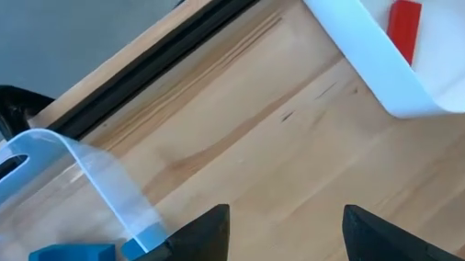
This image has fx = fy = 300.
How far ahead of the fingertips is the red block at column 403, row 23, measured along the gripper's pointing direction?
About 0.22 m, forward only.
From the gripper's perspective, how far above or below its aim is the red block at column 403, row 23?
Offset is 0.09 m up.
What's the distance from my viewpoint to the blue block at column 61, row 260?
0.26 m.
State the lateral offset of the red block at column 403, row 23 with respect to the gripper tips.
Maybe 0.12 m to the right.
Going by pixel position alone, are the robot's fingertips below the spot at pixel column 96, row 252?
No.
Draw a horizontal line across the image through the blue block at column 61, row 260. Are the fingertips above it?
Yes.
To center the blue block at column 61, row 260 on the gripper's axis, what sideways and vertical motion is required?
Shift 0.19 m to the left and 0.11 m down.
